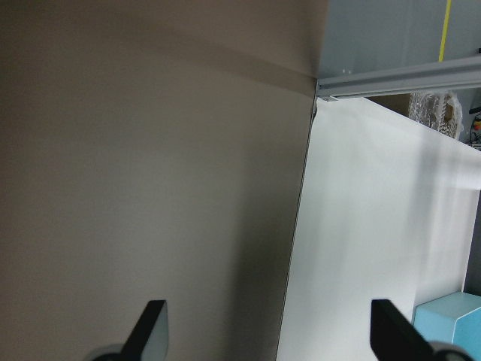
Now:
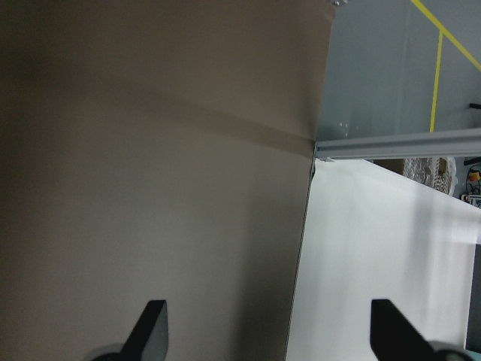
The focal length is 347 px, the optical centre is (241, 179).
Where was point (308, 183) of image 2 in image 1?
[309, 124]
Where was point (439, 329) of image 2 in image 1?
[438, 273]
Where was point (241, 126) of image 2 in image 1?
[235, 60]
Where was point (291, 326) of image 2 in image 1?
[291, 272]
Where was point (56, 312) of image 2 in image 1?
[39, 261]
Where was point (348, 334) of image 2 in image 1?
[348, 279]
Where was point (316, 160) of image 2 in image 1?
[318, 99]
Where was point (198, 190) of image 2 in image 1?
[189, 131]
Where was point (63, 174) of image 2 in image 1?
[33, 111]
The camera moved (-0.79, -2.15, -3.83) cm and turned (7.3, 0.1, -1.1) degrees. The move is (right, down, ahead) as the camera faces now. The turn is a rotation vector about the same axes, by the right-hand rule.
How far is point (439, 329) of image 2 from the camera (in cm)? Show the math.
Match in image 1: (438, 273)
Lens distortion: small
With the camera's turn undone = (438, 273) rotated by (-7.3, -0.1, 1.1) degrees = (444, 326)
Parallax in x = 444 - 439 = 5 px, too small to triangulate
Depth ≈ 99.5 cm
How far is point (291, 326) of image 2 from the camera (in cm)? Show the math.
Match in image 1: (291, 272)
Lens distortion: small
With the camera's turn undone = (291, 272) rotated by (-7.3, -0.1, 1.1) degrees = (290, 322)
Parallax in y = 322 - 326 = -4 px, too small to triangulate
Depth ≈ 61.8 cm
